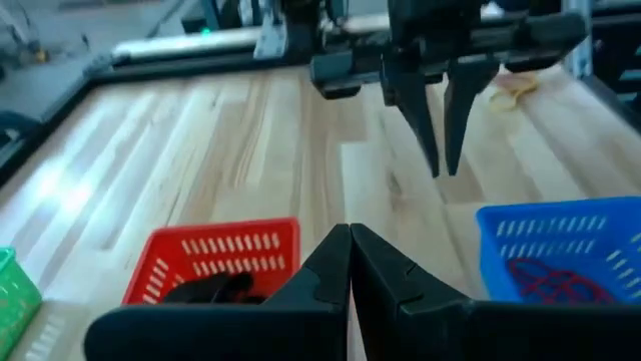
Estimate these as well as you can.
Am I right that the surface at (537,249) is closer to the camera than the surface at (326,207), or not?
yes

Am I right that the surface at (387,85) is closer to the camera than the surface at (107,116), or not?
yes

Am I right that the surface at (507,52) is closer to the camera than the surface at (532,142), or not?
yes

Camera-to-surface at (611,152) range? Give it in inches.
about 12.8 inches

